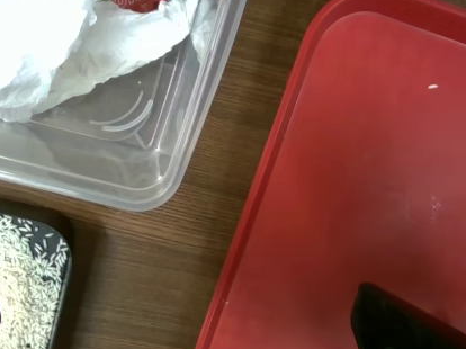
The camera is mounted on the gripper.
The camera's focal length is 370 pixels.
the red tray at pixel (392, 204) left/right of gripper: Right.
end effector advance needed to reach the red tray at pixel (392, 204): 0.163 meters.
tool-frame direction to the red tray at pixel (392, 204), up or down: Down.
